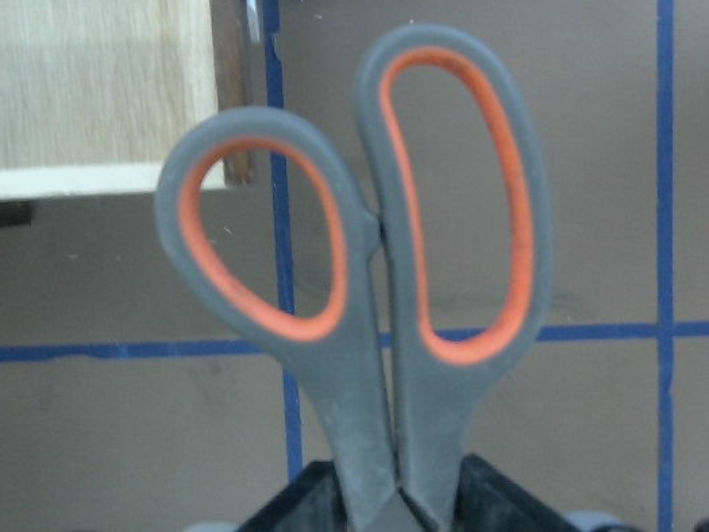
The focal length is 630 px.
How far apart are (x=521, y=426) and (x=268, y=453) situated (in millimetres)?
163

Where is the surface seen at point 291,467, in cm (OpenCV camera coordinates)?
(-4.1, 12.9, 40.3)

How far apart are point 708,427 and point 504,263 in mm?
170

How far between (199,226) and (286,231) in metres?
0.255

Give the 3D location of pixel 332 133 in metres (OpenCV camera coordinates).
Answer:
(-0.013, -0.081, 0.380)

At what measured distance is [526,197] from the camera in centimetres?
27.1

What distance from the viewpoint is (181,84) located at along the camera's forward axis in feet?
0.858

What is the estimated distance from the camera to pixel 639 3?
0.375m

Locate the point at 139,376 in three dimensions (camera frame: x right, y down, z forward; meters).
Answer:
(-0.135, 0.069, 0.394)

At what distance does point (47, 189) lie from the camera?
214mm

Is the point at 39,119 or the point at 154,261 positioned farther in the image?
the point at 154,261

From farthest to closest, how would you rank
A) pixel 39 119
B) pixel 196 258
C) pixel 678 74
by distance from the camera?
pixel 678 74 → pixel 39 119 → pixel 196 258

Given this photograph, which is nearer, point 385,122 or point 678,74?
point 385,122

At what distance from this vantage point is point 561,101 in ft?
1.249

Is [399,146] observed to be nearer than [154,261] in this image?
Yes

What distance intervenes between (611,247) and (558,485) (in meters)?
0.156

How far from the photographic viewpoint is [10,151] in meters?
0.258

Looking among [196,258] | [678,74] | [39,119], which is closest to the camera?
[196,258]

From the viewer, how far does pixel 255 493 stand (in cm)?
40.5

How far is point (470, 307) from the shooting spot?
0.394 m

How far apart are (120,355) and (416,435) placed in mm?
302

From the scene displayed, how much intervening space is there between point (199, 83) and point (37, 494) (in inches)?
11.74

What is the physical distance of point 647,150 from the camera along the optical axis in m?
0.385
